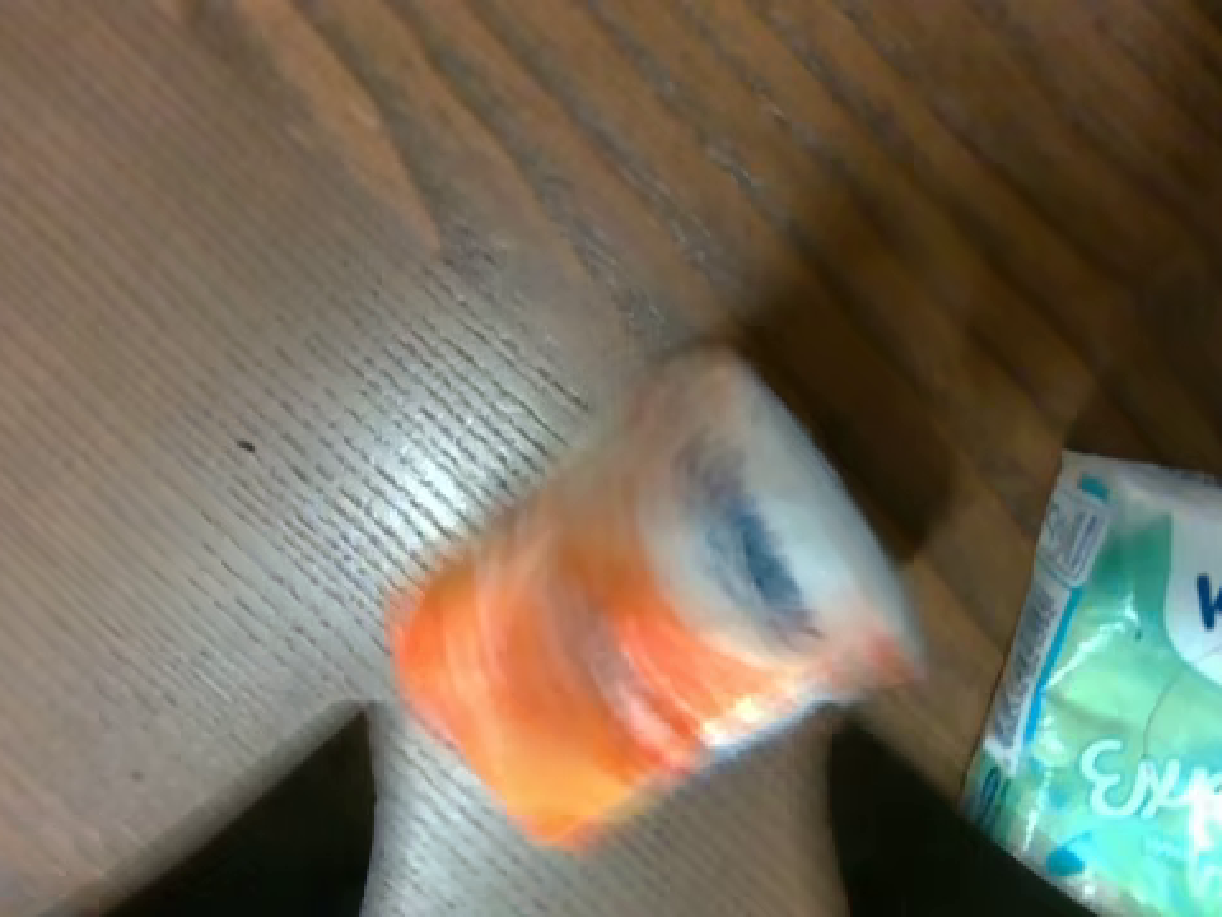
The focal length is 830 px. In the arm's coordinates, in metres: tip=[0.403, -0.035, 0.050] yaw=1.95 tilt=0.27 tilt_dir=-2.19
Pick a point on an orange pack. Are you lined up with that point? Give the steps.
Orange pack: pixel (670, 607)
Going straight down, the gripper lands at: (605, 684)
Offset right in the picture ≈ 0.009 m
Offset up in the picture ≈ 0.012 m
Picture right, in the arm's axes = (cos(yaw), sin(yaw)) = (cos(1.95), sin(1.95)) = (-0.370, 0.929)
Picture up, in the arm's axes = (-sin(yaw), cos(yaw)) = (-0.929, -0.370)
Move = offset right × picture right + offset up × picture up = 0.009 × (-0.370, 0.929) + 0.012 × (-0.929, -0.370) = (-0.014, 0.004) m
Goal = tip + move = (0.403, -0.035) + (-0.014, 0.004) = (0.389, -0.031) m
Length of the move = √((-0.014)² + 0.004²) = 0.015 m
Lined up (within 0.02 m)? 0.015 < 0.02, so yes
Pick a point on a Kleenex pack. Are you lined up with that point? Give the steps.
Kleenex pack: pixel (1185, 778)
Going straight down, the gripper lands at: (605, 684)
Offset right in the picture ≈ 0.081 m
Offset up in the picture ≈ -0.014 m
Picture right, in the arm's axes = (cos(yaw), sin(yaw)) = (cos(1.95), sin(1.95)) = (-0.370, 0.929)
Picture up, in the arm's axes = (-sin(yaw), cos(yaw)) = (-0.929, -0.370)
Move = offset right × picture right + offset up × picture up = 0.081 × (-0.370, 0.929) + (-0.014) × (-0.929, -0.370) = (-0.017, 0.080) m
Goal = tip + move = (0.403, -0.035) + (-0.017, 0.080) = (0.386, 0.045) m
Length of the move = √((-0.017)² + 0.080²) = 0.082 m
Lined up (within 0.02 m)? 0.082 ≥ 0.02, so no
